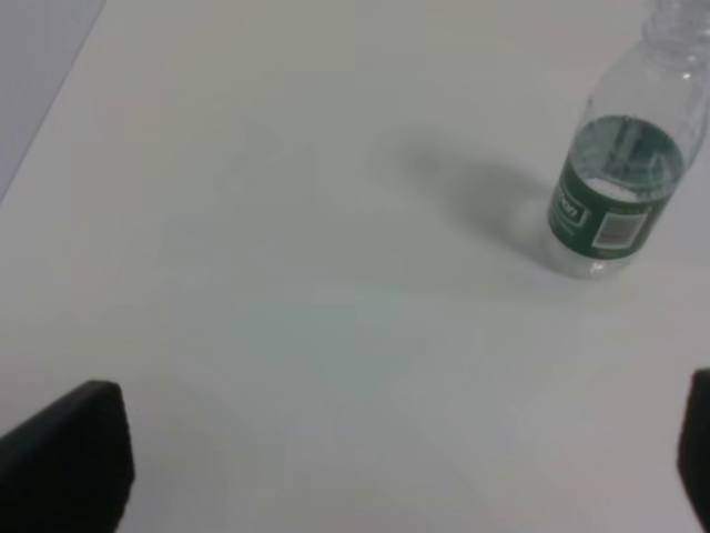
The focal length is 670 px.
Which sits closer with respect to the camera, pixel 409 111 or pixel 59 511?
pixel 59 511

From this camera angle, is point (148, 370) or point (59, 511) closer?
point (59, 511)

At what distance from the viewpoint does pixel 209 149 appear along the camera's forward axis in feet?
1.70

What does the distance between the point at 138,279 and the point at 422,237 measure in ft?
0.63

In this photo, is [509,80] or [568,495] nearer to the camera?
[568,495]

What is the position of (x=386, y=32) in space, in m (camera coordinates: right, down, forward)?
(0.022, -0.209, 0.596)

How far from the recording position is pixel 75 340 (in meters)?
0.42

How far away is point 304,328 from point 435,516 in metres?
0.14

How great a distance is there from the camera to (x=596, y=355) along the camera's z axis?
1.331 ft

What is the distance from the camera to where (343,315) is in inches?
16.78

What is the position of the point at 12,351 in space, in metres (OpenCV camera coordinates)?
(-0.213, 0.050, 0.415)

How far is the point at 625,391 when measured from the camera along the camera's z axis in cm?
39.1

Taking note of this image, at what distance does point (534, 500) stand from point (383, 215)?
212 mm

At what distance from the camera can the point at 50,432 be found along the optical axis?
0.10 metres

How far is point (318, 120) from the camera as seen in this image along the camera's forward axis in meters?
0.53

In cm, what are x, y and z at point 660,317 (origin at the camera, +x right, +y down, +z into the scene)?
(18.5, 2.9, 42.1)

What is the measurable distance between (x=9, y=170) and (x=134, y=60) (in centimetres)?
14.7

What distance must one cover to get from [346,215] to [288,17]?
24.2cm

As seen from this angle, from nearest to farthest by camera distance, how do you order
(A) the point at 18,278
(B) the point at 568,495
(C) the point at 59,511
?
(C) the point at 59,511
(B) the point at 568,495
(A) the point at 18,278

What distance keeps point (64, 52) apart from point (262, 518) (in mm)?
418

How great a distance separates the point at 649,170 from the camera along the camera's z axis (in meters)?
0.35

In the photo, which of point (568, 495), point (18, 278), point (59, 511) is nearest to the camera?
point (59, 511)

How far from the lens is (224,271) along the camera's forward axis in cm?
44.9
